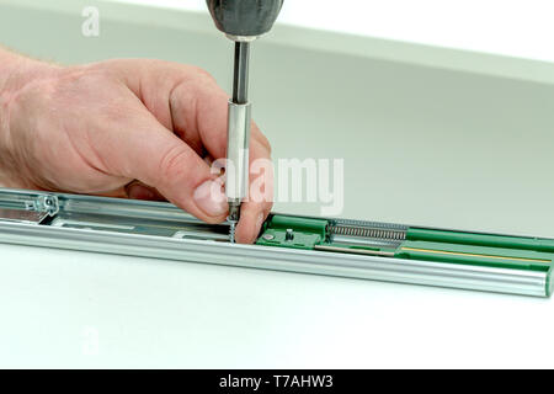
Q1. How long is the metal spring at x=368, y=232 please?
A. 0.7 in B. 1.3 in
A1. B

Q2. Could you estimate how far the metal spring at x=368, y=232 is from the camera?
A. 47.3 in B. 27.1 in
A2. B

